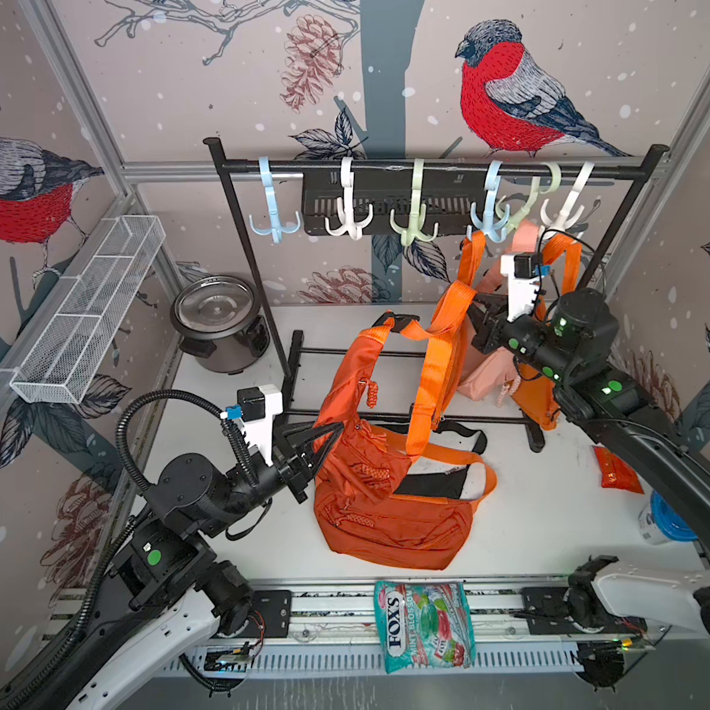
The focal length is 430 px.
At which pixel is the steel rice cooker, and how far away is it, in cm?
(219, 322), 98.4 cm
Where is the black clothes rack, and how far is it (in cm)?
(605, 161), 93.6 cm
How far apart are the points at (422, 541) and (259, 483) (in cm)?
41.3
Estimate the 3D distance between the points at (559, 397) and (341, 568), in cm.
50.9
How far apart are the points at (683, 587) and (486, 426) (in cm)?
51.0
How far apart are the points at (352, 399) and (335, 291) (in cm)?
73.7
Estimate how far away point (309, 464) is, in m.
0.548
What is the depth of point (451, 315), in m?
0.652
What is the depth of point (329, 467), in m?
0.586
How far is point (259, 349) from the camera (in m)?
1.054
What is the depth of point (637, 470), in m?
0.489
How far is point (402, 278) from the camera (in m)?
1.222
